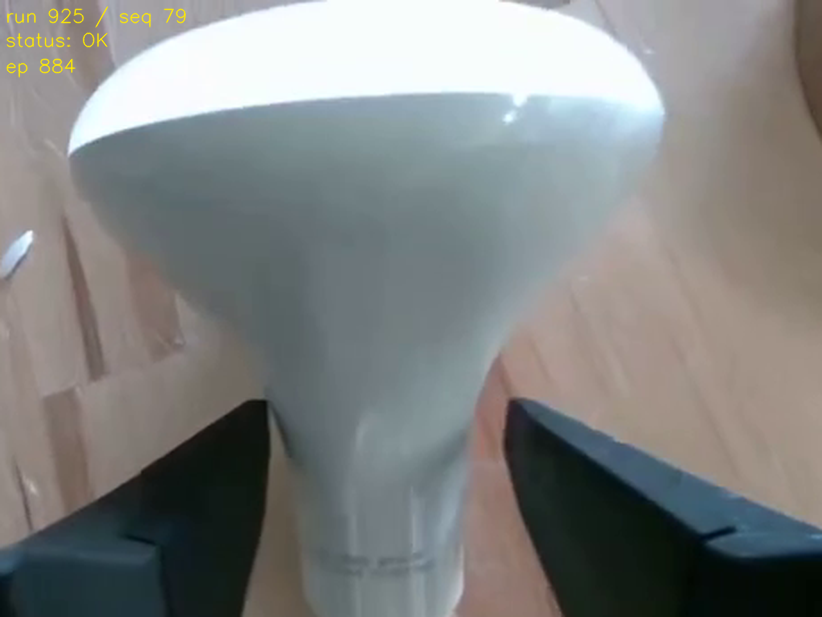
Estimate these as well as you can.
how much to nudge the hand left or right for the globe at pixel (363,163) 0.8 cm left
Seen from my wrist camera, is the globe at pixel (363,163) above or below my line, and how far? 5.0 cm up
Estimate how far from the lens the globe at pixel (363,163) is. around 6.1 cm
